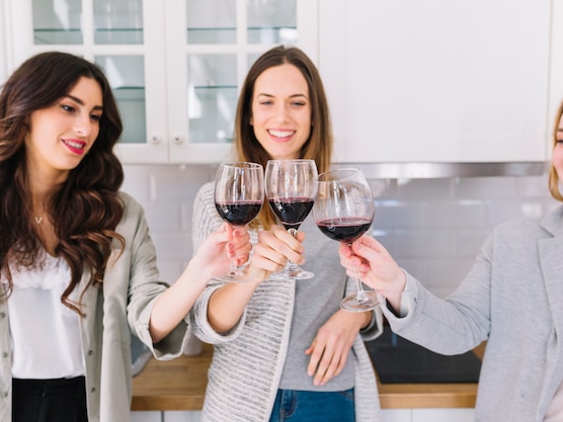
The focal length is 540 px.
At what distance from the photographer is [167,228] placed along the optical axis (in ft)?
6.63

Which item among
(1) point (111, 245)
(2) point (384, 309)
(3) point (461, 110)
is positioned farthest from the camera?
(3) point (461, 110)

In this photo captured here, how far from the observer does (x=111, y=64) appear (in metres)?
1.62

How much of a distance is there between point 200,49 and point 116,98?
303 millimetres

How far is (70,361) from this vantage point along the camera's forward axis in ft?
4.09

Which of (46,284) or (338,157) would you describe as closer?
(46,284)

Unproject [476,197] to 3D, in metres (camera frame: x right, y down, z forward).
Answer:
(0.74, -0.05, 2.04)

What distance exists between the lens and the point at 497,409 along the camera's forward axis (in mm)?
1238

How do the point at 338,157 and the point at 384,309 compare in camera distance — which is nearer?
the point at 384,309

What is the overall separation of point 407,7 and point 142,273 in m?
1.06

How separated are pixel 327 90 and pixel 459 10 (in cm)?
45

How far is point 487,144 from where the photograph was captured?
1.61 metres

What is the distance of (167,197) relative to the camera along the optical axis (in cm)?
202

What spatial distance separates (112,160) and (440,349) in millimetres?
948

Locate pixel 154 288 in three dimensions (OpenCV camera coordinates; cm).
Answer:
(-30, 19, 129)

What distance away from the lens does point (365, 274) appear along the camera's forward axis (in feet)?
3.49

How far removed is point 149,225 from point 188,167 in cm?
26

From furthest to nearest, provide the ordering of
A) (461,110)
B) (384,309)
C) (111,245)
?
(461,110)
(111,245)
(384,309)

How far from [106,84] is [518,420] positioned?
1.26m

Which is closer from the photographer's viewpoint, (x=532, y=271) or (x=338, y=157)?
(x=532, y=271)

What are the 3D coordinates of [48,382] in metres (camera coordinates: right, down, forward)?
(-0.53, 0.39, 1.23)

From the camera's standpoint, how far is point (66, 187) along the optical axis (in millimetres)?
1380

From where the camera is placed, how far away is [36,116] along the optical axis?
1.27 m
